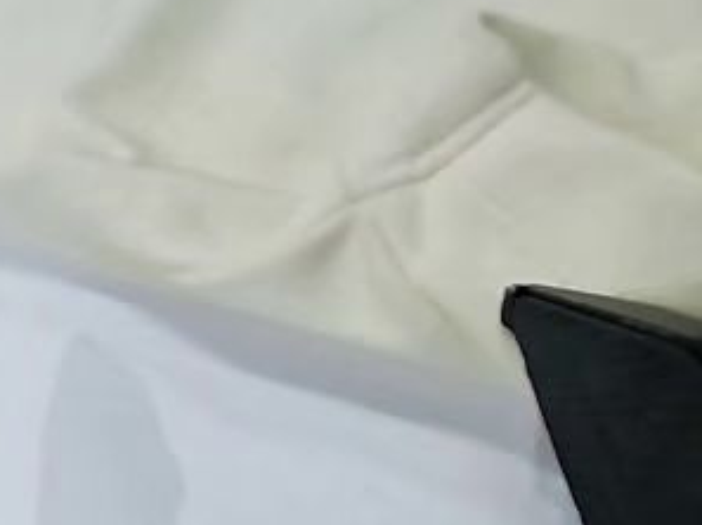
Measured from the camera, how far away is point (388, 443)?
12.1 cm

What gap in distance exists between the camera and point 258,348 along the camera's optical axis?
13.1 centimetres

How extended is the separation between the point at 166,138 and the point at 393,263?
67mm

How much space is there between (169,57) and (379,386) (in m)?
0.103

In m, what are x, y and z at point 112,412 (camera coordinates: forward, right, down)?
(0.132, -0.046, 0.029)

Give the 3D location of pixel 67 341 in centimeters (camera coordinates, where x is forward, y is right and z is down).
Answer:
(14.3, -6.0, 1.7)

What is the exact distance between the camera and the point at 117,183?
0.156 meters

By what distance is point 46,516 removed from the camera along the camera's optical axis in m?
0.124

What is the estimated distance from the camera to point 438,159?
133 millimetres

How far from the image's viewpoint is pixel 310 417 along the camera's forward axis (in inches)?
4.91

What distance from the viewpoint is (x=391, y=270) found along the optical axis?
12.8cm

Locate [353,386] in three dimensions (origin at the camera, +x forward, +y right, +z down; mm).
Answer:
(125, 0, 21)

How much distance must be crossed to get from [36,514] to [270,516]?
0.046 m

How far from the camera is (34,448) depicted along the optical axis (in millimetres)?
132

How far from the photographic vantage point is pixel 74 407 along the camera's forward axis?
0.135 metres

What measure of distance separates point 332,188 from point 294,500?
0.058 meters

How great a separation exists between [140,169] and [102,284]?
0.095ft
